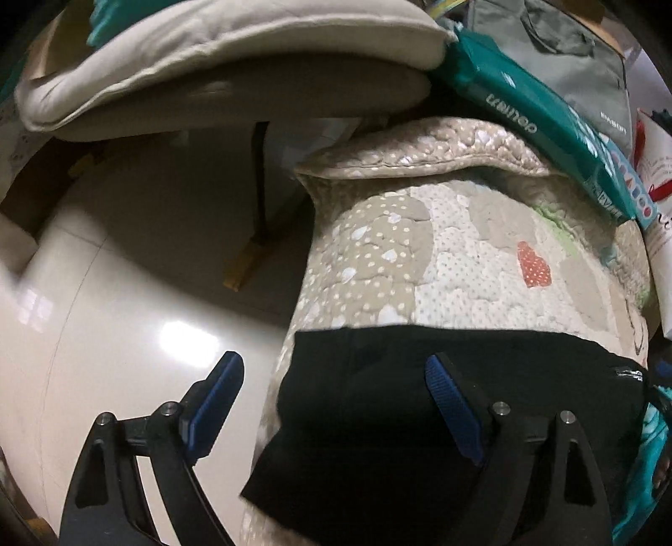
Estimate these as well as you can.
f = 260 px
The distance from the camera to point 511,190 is 20.3 centimetres.
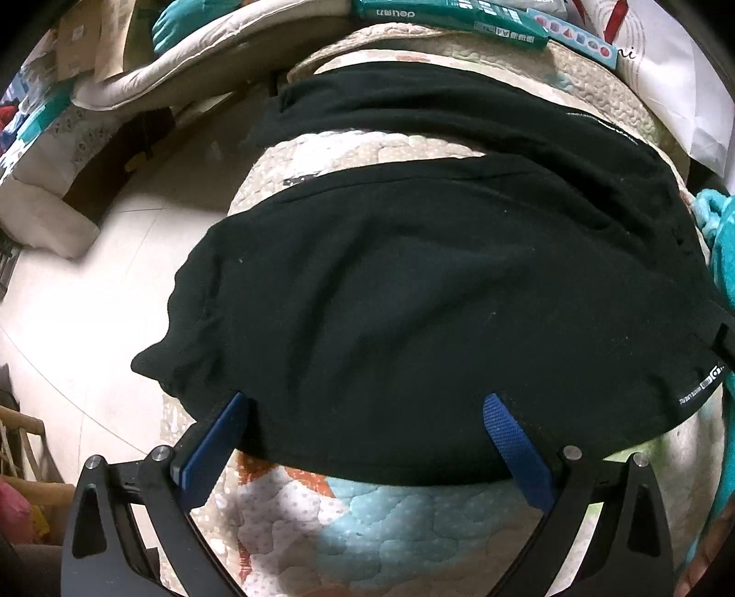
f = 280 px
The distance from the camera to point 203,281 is 13.8 centimetres.
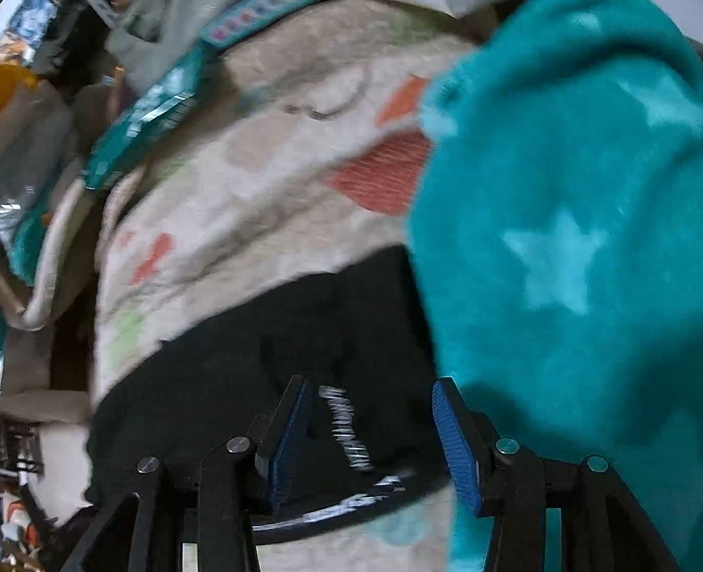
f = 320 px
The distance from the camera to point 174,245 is 33.5 centimetres.
